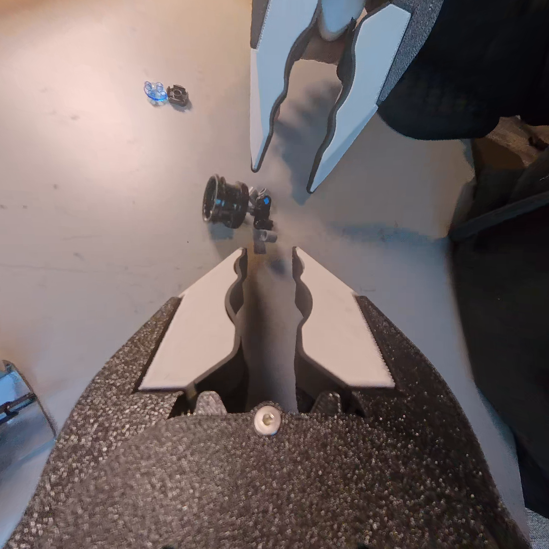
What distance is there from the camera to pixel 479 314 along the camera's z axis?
18.8cm

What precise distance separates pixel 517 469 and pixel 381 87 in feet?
0.93

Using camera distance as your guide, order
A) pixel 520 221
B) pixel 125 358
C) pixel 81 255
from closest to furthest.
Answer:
pixel 125 358, pixel 81 255, pixel 520 221

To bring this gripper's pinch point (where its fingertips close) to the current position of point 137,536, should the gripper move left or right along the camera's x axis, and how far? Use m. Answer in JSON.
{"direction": "left", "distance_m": 0.022}

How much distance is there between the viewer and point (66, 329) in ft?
0.40

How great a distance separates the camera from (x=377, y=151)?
226 millimetres

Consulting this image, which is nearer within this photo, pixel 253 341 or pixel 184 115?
pixel 253 341

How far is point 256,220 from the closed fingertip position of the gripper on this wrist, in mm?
28

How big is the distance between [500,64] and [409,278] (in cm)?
22.0

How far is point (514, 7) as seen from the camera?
185 mm

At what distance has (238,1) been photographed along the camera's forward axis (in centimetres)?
23.3

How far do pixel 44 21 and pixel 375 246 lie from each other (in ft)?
0.99

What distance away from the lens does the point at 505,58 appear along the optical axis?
20.9cm

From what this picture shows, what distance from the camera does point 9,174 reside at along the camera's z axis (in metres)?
0.14

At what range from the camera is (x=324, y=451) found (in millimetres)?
47

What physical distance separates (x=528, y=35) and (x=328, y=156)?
22.1 centimetres

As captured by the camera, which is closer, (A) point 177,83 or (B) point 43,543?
(B) point 43,543

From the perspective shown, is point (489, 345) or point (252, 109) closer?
point (252, 109)

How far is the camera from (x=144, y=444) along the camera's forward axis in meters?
0.05

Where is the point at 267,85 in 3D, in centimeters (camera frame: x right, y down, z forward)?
(-0.4, -11.3, 13.8)

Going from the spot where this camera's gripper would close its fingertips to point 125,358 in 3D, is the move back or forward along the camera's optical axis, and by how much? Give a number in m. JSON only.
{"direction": "back", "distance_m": 0.083}

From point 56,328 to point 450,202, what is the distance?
1.084 ft

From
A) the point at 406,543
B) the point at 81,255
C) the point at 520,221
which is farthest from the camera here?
the point at 520,221

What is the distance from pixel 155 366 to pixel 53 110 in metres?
0.20

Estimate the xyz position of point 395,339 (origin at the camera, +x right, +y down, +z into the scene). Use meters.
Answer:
(0.040, 0.022, 0.077)

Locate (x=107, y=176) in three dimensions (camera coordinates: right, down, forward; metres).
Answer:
(-0.109, -0.064, 0.151)

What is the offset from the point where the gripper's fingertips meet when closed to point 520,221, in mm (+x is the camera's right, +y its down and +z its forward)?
(185, -26, 21)
